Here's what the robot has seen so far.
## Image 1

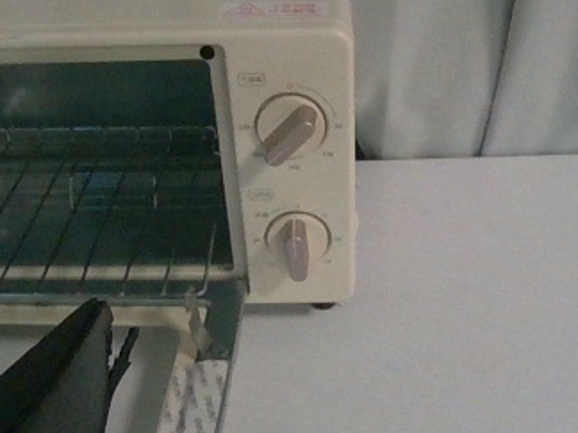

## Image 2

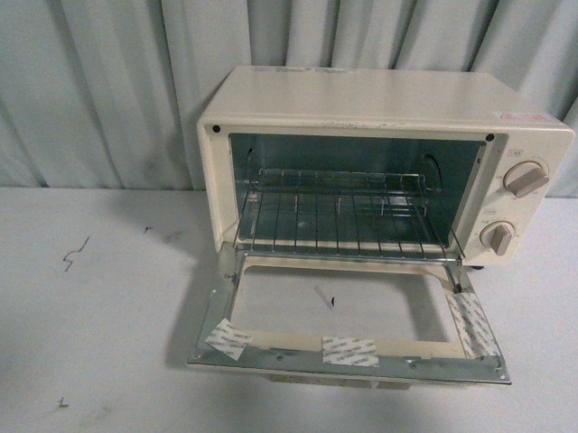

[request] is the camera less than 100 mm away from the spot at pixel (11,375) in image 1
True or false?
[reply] True.
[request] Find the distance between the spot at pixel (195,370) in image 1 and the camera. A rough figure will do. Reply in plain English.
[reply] Looking through the camera, the spot at pixel (195,370) in image 1 is about 422 mm away.
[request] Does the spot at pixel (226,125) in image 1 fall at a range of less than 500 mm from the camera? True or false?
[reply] True.
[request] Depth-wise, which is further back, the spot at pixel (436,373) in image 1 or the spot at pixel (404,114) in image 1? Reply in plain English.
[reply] Checking the spot at pixel (436,373) in image 1 against the spot at pixel (404,114) in image 1, the farther from the camera turns out to be the spot at pixel (404,114) in image 1.
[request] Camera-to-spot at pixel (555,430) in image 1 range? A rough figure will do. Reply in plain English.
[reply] The z-distance from the camera to the spot at pixel (555,430) in image 1 is 386 mm.
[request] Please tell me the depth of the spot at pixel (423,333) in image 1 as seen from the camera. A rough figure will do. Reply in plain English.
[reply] Looking through the camera, the spot at pixel (423,333) in image 1 is about 445 mm away.
